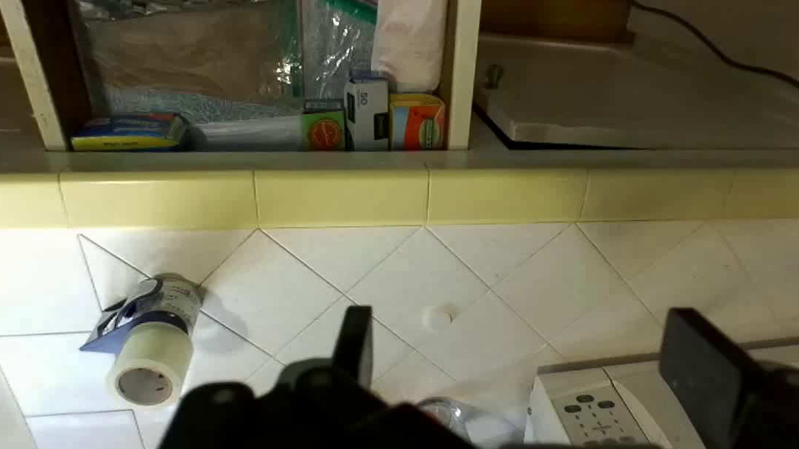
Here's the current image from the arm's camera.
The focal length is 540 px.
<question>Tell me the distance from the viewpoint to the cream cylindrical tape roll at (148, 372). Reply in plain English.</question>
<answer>In camera coordinates, the cream cylindrical tape roll at (148, 372) has a depth of 44.8 centimetres.</answer>
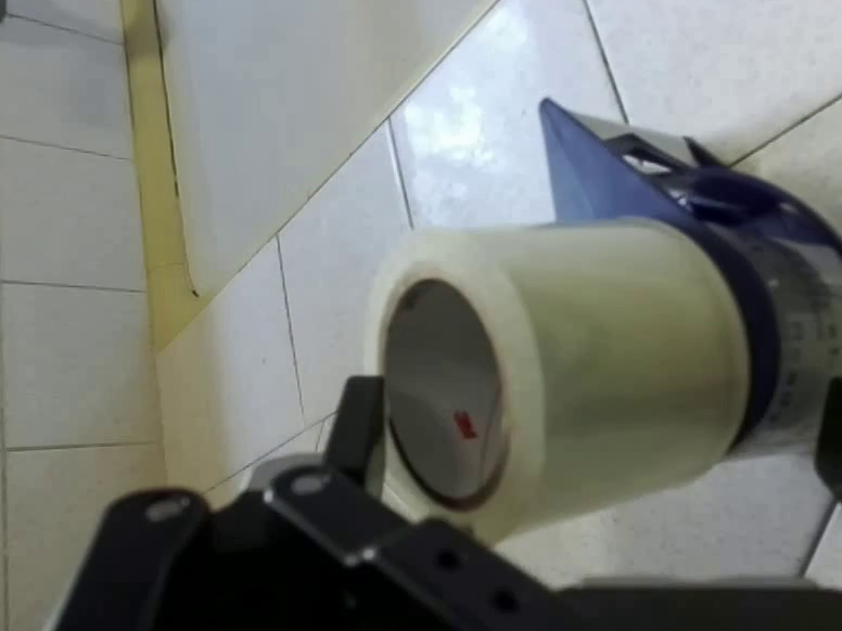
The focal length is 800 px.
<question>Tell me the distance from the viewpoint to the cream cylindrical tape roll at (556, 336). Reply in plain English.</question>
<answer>In camera coordinates, the cream cylindrical tape roll at (556, 336) has a depth of 12.5 centimetres.</answer>
